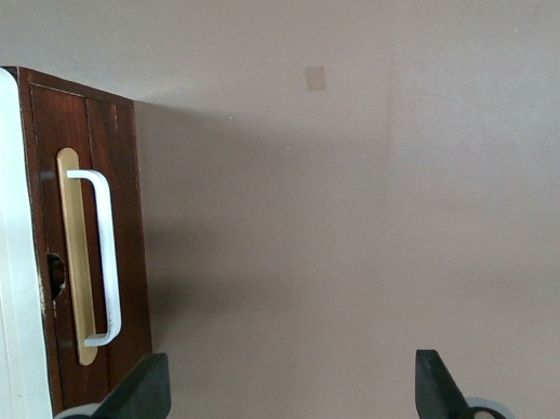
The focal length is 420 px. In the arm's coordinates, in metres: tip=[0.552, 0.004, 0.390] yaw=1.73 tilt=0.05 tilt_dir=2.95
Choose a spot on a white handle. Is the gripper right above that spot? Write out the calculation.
White handle: pixel (105, 219)
Going straight down, the gripper lands at: (305, 207)
Offset right in the image: about -0.185 m
Offset up in the image: about 0.011 m (measured in the arm's xy plane; from this camera angle, the point appears below the landing spot)
Image right, in the arm's axes = (cos(yaw), sin(yaw)) = (cos(1.73), sin(1.73)) = (-0.159, 0.987)
Image up, in the arm's axes = (-sin(yaw), cos(yaw)) = (-0.987, -0.159)
Move = offset right * image right + offset up * image up = -0.185 * (-0.159, 0.987) + 0.011 * (-0.987, -0.159) = (0.019, -0.184) m
New position = tip + move = (0.552, 0.004) + (0.019, -0.184) = (0.571, -0.180) m
Distance to move = sqrt(0.019^2 + (-0.184)^2) = 0.185 m
Lined up (within 0.02 m)? 0.185 >= 0.02, so no
